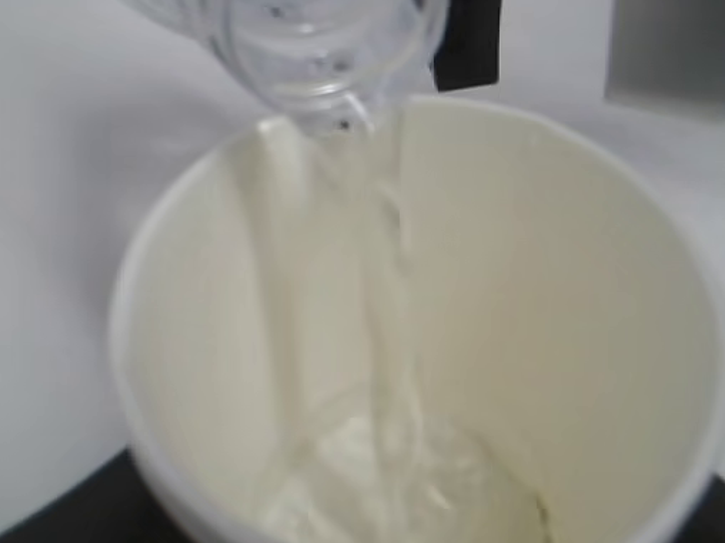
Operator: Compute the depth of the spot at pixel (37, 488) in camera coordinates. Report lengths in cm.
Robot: 19.4cm
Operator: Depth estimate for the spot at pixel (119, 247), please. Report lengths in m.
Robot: 0.255m
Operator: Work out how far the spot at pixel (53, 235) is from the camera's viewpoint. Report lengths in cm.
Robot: 25.9cm
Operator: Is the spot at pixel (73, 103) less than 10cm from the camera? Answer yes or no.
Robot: no
